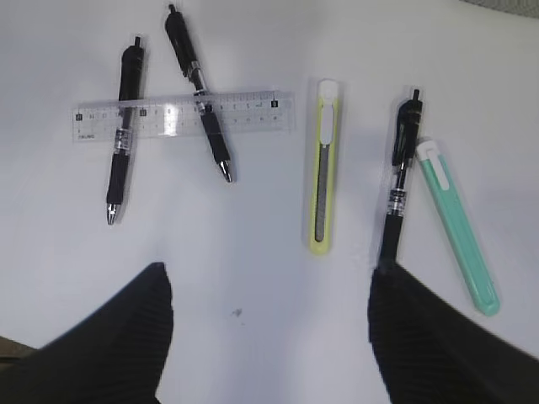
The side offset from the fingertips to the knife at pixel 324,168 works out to 2 inches to the right.
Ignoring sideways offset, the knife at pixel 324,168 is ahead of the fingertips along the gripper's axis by 7 inches.
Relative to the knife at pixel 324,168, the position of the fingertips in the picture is lower.
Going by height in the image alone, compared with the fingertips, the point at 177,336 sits lower.
